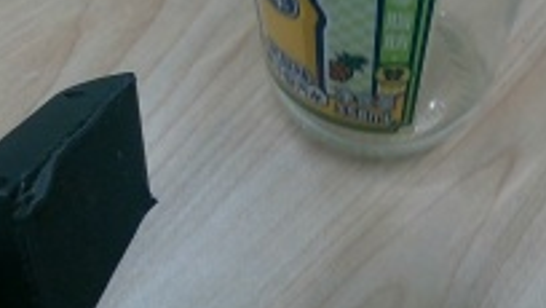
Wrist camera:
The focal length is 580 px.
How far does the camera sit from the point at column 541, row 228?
5.8 inches
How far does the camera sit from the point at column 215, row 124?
6.8 inches
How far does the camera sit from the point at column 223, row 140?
6.7 inches
